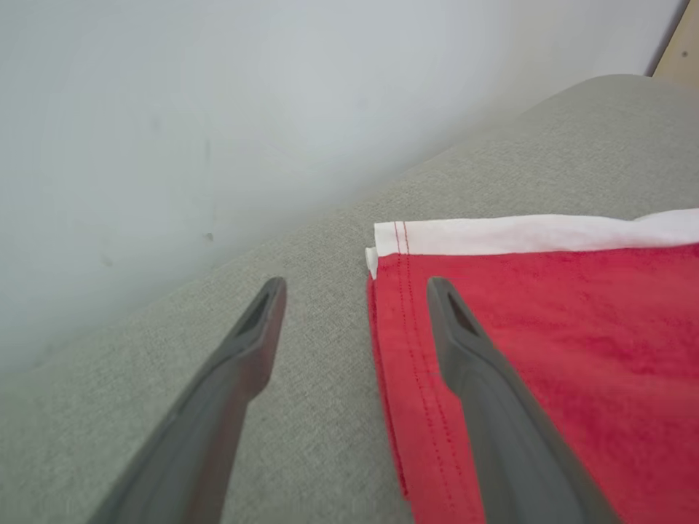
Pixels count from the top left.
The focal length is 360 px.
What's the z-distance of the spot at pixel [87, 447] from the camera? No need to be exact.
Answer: ~14 centimeters
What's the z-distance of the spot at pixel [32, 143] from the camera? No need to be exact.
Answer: ~22 centimeters
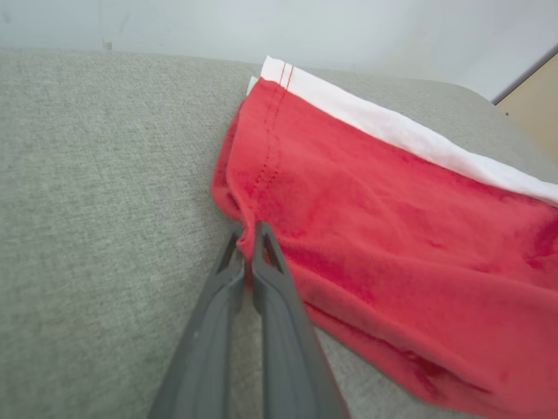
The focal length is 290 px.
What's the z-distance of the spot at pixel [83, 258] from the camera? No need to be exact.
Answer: ~7 centimeters
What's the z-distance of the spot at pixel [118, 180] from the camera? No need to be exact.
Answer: ~9 centimeters
